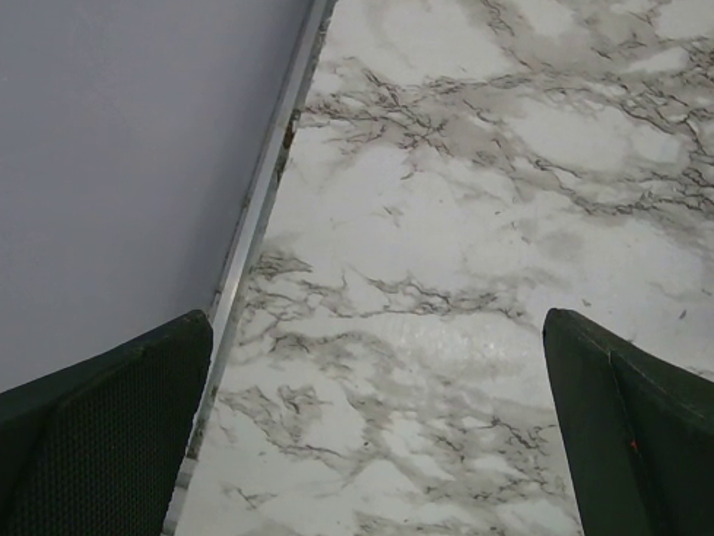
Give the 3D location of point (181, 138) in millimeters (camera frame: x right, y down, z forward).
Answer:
(-110, -82, 369)

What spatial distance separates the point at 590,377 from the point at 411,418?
0.244 m

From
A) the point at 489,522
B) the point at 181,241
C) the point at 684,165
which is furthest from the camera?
the point at 181,241

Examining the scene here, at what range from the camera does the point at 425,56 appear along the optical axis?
1.349ft

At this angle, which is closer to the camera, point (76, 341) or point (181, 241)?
point (76, 341)

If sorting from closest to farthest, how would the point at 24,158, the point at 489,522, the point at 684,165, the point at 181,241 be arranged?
the point at 24,158 < the point at 489,522 < the point at 684,165 < the point at 181,241

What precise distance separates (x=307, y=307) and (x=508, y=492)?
167 mm

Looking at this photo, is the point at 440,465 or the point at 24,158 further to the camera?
the point at 440,465

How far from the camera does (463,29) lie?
16.12 inches

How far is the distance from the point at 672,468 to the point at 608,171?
0.315 metres

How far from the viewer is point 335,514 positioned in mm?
342

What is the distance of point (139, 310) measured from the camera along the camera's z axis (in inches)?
14.62

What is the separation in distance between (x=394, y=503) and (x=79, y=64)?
11.24 inches

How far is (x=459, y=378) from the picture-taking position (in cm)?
34.5

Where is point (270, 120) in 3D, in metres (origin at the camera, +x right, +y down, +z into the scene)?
(-0.067, -0.116, 0.455)

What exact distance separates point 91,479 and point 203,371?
0.172ft

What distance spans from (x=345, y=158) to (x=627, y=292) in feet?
0.679

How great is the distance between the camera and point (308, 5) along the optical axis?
0.468 m

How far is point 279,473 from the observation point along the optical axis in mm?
356

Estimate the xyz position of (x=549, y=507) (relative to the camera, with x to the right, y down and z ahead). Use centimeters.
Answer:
(10.8, 13.4, 31.4)

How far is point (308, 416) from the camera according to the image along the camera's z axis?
14.22 inches

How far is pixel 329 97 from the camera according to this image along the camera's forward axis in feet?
1.382

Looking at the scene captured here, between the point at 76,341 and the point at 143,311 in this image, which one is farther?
the point at 143,311
